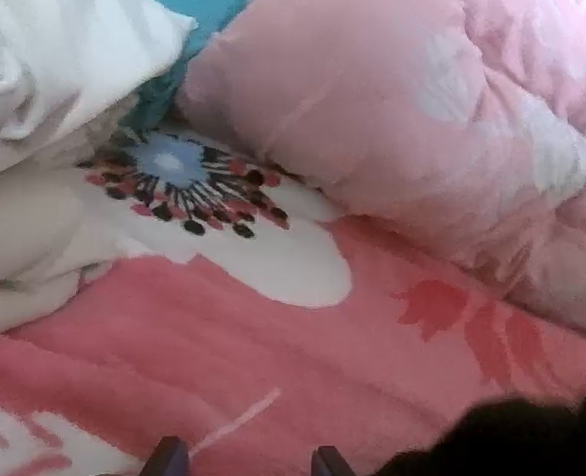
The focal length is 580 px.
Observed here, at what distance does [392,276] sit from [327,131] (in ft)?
0.30

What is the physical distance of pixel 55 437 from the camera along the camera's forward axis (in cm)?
13.0

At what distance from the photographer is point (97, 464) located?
0.13 metres

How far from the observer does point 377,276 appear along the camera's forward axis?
0.32m

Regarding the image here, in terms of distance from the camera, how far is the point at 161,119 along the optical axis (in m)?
0.32

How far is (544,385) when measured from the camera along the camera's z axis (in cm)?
31.0

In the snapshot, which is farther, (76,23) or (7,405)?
(76,23)

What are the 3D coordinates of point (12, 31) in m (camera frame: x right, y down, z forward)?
(-0.063, -0.050, 0.117)

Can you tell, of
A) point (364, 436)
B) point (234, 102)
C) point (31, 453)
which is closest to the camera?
point (31, 453)

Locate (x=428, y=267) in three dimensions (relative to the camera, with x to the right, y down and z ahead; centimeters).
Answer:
(8.2, 1.7, 34.7)

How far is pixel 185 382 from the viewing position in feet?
0.57

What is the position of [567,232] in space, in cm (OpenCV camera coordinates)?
(18.0, -0.8, 35.2)

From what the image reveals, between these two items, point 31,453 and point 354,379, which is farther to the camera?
point 354,379

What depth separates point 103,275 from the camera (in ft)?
0.65

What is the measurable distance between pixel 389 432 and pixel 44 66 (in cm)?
16.8

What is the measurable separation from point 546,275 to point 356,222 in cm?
13.2

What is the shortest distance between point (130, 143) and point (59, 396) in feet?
0.61

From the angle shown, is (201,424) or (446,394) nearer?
(201,424)

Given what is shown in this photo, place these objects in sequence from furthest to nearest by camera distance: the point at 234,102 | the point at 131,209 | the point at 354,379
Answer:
the point at 234,102 > the point at 131,209 > the point at 354,379

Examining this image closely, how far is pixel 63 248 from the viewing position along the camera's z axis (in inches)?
6.84

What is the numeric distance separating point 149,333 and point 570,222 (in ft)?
0.94

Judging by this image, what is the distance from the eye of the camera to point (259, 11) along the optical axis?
10.28 inches

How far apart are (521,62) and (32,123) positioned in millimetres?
308
